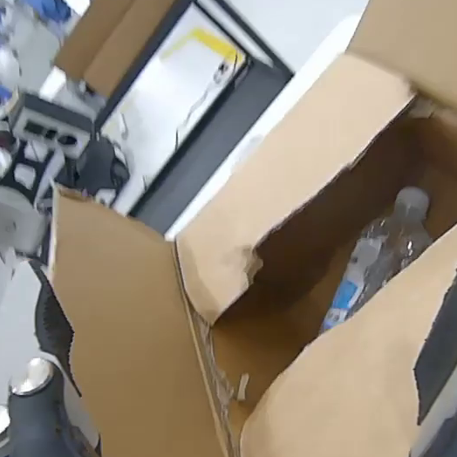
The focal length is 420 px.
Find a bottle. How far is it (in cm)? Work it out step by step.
Position in the image: (391, 244)
Edges: (325, 315), (428, 202)
Size in the image = √((428 - 325)² + (315 - 202)²) = 153 px
True size ≈ 13.6 cm
Depth = focal length × true size / size in the image = 420 × 13.6 / 153 = 37.3 cm
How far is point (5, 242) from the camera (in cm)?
35.5
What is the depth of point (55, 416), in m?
0.07
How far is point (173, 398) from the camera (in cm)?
25.1
